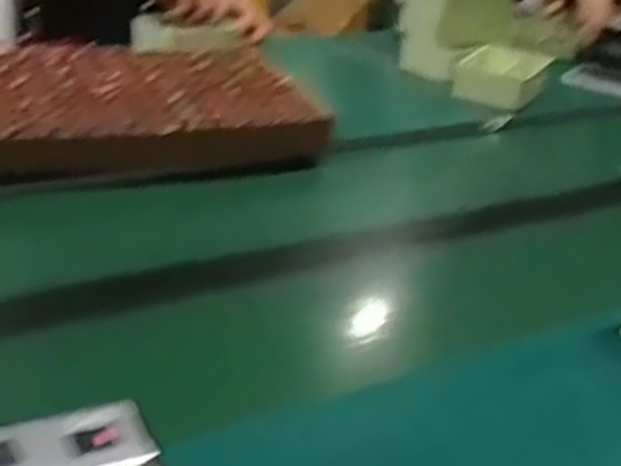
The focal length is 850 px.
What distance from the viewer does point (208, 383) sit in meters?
0.75

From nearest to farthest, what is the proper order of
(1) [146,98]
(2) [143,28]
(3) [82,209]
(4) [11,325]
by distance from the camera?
(4) [11,325] < (3) [82,209] < (1) [146,98] < (2) [143,28]

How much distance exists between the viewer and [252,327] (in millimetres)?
784

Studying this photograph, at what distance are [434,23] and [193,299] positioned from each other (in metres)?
0.69

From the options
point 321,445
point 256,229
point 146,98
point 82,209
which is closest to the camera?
point 321,445

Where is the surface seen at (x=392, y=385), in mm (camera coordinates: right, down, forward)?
(63, 117, 649)

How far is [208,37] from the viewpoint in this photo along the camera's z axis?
1.22m

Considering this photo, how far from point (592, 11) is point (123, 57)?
2.845 feet

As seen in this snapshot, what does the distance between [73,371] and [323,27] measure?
5.954 feet

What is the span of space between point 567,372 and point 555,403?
32 mm

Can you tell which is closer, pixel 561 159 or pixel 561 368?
pixel 561 368

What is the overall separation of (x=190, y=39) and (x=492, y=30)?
0.46 meters

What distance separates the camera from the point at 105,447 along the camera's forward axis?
1.168ft

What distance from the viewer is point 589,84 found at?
4.329ft

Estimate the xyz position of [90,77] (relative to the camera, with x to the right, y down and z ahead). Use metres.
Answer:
(-0.262, -0.186, 1.008)

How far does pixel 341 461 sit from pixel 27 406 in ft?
0.88

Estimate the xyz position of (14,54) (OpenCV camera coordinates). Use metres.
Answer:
(-0.372, -0.224, 1.057)

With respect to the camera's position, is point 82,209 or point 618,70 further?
point 618,70

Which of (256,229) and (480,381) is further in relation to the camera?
(256,229)

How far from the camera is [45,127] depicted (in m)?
0.88

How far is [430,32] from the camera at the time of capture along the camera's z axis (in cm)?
126.9

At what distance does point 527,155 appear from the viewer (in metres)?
1.33

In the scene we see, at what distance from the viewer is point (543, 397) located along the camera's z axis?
64.1cm
